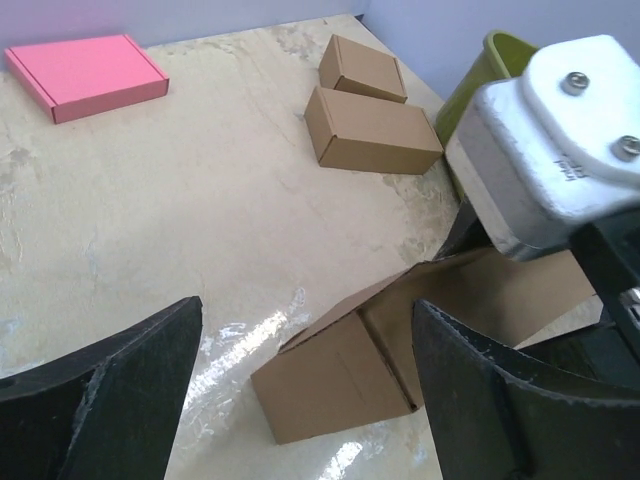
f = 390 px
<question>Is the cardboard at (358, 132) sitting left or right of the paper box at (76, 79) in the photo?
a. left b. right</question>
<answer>b</answer>
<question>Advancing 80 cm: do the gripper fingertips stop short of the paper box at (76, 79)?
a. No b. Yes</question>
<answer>a</answer>
